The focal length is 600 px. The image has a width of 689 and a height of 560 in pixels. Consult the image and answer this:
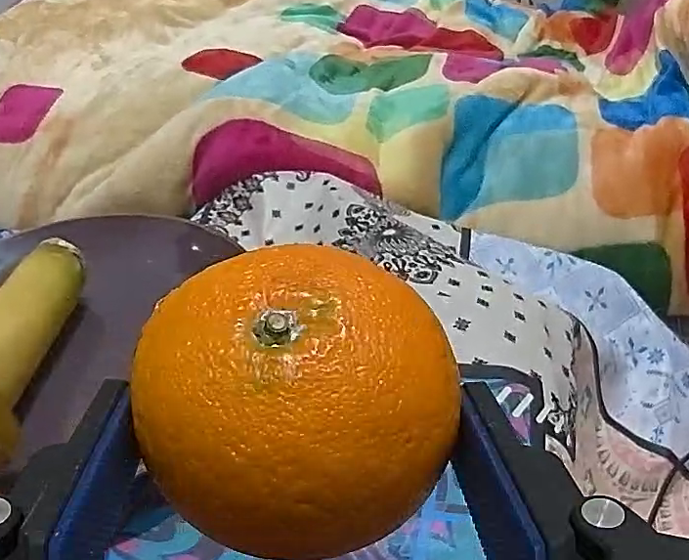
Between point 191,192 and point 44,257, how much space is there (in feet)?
0.72

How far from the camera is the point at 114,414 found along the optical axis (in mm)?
101

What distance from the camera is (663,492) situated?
1.121 ft

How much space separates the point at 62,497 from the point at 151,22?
2.622ft

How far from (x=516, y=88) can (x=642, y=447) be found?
1.153 feet

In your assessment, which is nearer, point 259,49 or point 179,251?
point 179,251

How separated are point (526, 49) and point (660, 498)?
705 millimetres

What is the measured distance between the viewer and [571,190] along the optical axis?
0.45 m

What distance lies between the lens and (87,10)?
0.70 metres

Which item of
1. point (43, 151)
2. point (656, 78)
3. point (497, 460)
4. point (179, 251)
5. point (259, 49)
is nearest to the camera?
point (497, 460)

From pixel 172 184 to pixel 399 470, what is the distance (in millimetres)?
415

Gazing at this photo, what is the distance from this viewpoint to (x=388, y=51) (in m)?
0.75

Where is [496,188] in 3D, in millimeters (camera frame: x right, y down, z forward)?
(124, -73, 475)

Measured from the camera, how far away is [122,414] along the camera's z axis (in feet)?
0.33

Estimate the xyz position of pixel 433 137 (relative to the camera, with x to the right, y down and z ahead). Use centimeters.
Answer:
(7.5, -11.8, 49.3)

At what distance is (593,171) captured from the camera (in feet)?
1.50

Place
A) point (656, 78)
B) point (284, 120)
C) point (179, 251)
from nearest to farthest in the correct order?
point (179, 251), point (284, 120), point (656, 78)

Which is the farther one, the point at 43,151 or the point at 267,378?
the point at 43,151

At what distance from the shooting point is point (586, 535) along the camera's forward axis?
0.07 m

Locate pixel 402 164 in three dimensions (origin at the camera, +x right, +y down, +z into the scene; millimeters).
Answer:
(47, -92, 479)

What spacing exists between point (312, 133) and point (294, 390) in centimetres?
40.9

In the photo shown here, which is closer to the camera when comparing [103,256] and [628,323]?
[103,256]

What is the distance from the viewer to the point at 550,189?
0.46m
